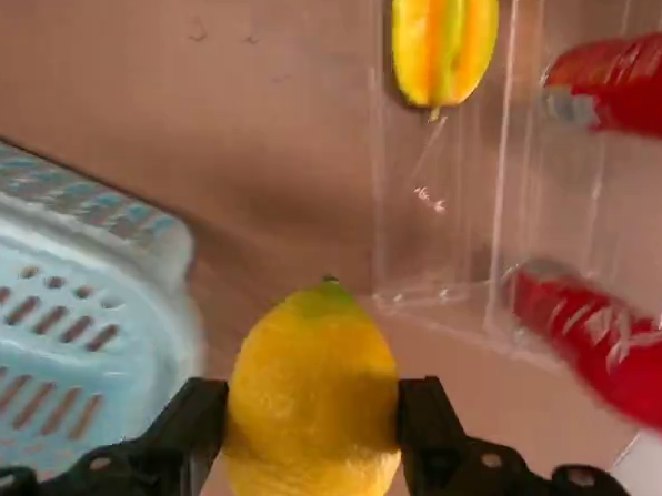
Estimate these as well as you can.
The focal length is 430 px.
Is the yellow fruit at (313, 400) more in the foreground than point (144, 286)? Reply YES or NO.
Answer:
YES
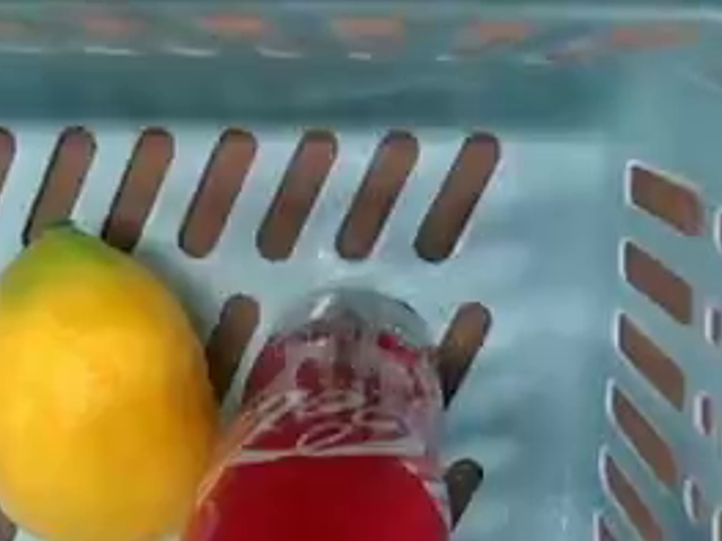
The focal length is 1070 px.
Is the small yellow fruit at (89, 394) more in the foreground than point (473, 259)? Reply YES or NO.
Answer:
YES
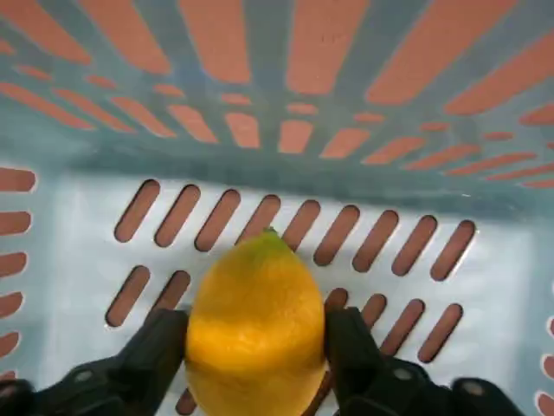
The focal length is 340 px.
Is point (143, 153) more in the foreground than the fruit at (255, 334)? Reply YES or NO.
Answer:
NO
